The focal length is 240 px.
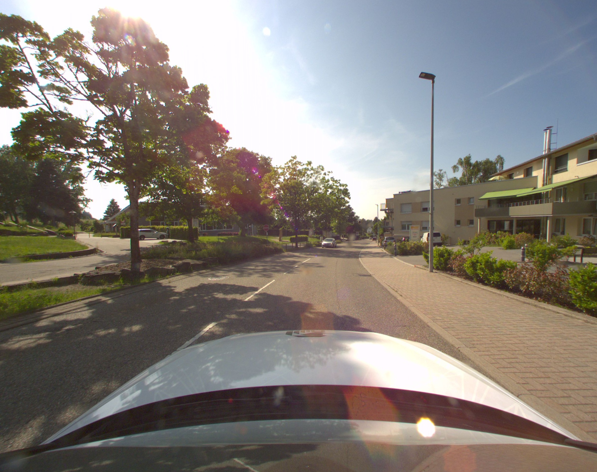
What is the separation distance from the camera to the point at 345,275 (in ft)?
32.4

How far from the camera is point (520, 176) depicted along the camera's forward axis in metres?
29.5

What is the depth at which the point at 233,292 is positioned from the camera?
22.5ft

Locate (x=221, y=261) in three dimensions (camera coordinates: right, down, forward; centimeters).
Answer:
(-432, 141, 1361)

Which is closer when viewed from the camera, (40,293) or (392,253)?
(40,293)

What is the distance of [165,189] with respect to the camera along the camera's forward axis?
955 inches

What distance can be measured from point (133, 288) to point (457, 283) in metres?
9.99

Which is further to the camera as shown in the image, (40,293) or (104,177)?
(104,177)

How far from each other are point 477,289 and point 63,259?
21.9 meters

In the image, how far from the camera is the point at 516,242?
2034 centimetres

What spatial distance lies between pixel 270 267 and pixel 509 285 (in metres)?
9.37

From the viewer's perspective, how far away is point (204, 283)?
8.42 meters

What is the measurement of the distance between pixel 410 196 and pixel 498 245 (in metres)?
16.1

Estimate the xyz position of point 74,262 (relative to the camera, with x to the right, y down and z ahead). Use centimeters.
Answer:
(-1299, 154, 1414)

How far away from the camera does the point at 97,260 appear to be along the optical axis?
49.1 feet

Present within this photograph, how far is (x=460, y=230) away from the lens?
32.7 metres

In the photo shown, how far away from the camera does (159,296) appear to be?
6475mm

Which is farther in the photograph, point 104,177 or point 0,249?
point 0,249

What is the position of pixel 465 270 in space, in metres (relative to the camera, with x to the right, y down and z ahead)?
(5.59, 1.14, 7.92)

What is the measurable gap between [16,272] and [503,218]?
41598mm

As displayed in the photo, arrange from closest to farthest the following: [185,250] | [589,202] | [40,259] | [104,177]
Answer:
1. [104,177]
2. [185,250]
3. [40,259]
4. [589,202]

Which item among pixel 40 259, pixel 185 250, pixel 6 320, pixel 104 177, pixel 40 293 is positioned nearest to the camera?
pixel 6 320

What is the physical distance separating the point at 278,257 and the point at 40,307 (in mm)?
14417
